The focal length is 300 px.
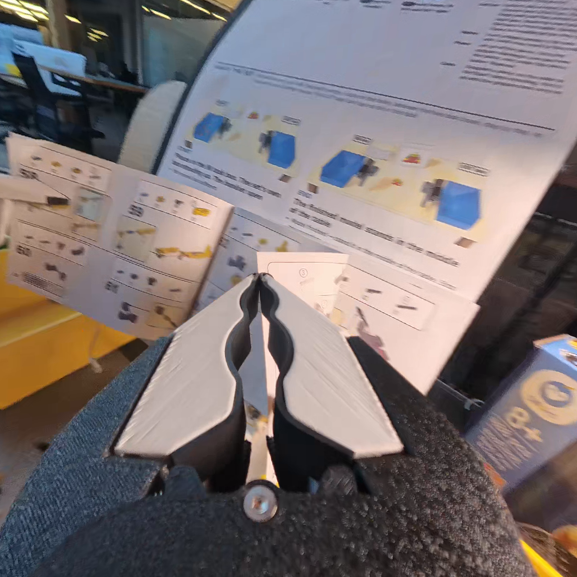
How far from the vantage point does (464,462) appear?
0.206ft

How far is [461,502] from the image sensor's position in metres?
0.056

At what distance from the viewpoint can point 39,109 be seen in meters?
2.854

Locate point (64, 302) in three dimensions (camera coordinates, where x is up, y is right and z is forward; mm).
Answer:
(-14, -202, 253)

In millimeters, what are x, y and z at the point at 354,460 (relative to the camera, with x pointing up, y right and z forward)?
(-36, 13, 61)

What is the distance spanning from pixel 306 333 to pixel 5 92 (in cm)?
510.7

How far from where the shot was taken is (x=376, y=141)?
223mm

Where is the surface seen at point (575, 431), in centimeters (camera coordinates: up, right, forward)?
(-12.0, 23.3, 26.4)

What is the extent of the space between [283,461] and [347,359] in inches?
8.04

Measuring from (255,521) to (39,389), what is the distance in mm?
455

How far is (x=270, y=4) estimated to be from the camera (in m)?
0.290

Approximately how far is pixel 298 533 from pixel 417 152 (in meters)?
0.224

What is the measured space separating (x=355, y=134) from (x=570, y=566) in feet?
1.312

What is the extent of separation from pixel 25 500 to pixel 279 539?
0.154ft

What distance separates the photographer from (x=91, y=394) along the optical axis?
369mm

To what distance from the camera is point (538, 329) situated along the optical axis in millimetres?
2175

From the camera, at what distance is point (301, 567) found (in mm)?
42

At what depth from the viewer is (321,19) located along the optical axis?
269 mm
